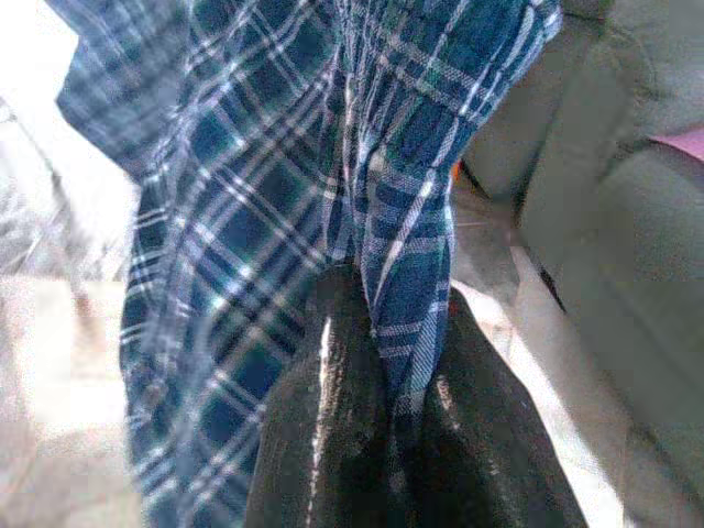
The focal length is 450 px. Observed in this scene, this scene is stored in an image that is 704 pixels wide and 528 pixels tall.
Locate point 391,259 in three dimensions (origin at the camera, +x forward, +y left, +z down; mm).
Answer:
(65, -5, -1)

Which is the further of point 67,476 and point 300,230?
point 67,476

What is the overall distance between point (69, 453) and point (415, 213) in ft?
2.929

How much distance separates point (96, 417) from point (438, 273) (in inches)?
34.98

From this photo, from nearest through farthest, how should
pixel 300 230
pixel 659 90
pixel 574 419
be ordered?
pixel 300 230 → pixel 659 90 → pixel 574 419

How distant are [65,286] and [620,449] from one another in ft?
3.660

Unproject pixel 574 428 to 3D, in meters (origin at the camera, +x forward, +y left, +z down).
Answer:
(0.809, -0.398, 0.303)

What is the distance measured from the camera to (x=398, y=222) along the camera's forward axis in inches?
2.55

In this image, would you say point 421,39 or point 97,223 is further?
point 97,223

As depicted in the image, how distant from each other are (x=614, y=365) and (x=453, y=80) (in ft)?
2.974

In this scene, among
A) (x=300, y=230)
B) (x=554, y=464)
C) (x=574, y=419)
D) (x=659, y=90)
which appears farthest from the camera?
(x=574, y=419)

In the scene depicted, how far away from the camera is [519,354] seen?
869 millimetres

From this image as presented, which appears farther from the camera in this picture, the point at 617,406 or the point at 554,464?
the point at 617,406

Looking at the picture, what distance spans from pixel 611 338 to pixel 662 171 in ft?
1.057

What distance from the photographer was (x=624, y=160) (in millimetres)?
660

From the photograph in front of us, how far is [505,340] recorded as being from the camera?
883mm

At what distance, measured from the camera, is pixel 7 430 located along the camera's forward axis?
0.754 metres

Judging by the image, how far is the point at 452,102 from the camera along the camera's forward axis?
63mm

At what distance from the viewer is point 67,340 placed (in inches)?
33.28

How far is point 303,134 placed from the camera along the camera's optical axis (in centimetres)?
11.6

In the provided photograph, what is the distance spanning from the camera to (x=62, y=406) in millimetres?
779

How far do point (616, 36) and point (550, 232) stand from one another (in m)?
0.350

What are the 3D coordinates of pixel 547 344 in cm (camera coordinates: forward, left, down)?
(88.4, -38.0, 16.4)
